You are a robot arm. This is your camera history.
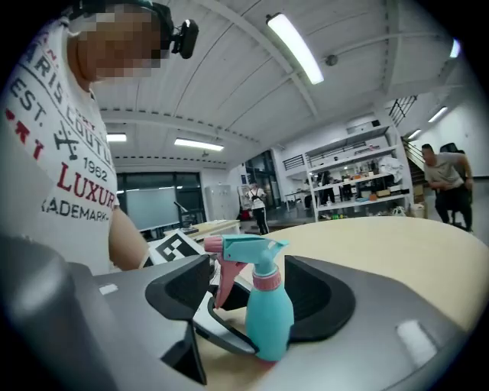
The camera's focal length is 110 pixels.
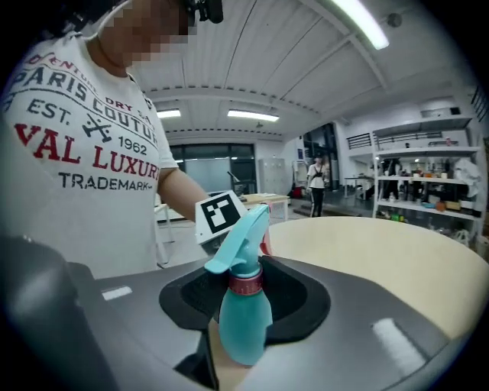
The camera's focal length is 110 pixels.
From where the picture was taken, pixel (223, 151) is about 4.1 m away.
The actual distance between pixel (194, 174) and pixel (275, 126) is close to 3.3 m.
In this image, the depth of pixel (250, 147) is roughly 4.3 m.
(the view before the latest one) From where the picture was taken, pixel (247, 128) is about 2.7 m away.
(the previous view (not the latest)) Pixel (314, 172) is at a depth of 2.3 m.
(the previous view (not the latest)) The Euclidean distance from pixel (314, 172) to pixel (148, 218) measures 4.8 m.
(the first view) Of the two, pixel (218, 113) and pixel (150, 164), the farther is pixel (150, 164).
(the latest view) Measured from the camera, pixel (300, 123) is 3.1 m away.
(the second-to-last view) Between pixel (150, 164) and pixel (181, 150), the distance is 1.2 m.
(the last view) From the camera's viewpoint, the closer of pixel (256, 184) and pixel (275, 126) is pixel (275, 126).
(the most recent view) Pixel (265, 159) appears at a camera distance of 3.7 m.
